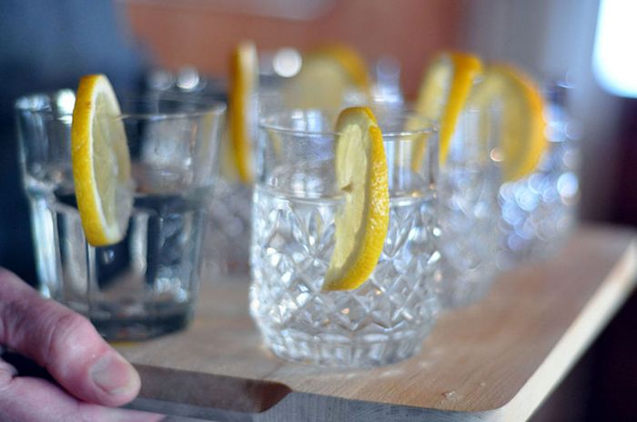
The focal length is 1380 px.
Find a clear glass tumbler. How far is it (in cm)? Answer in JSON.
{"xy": [310, 245], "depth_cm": 50.9}
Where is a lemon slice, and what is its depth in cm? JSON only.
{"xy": [358, 200], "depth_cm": 49.0}
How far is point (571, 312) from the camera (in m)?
0.586
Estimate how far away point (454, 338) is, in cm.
55.0
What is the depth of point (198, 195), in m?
0.545
